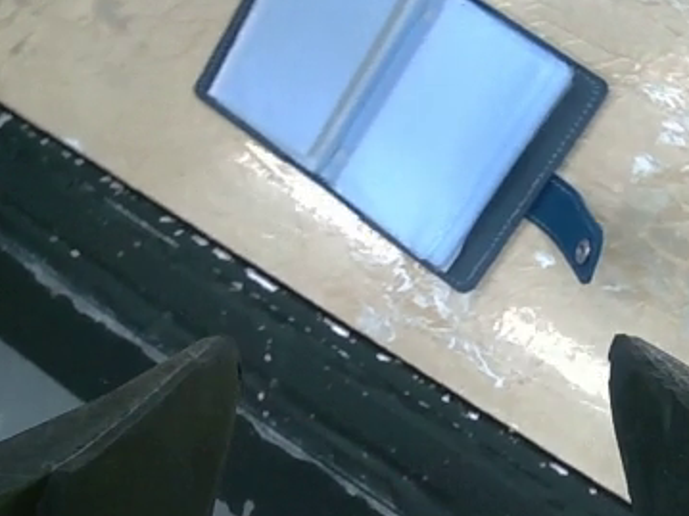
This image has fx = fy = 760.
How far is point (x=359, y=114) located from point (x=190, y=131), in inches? 3.6 in
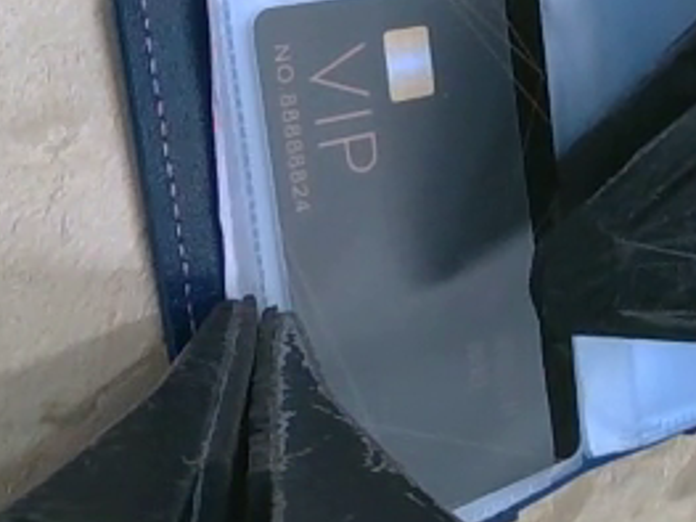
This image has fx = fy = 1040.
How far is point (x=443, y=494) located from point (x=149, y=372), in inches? 2.2 in
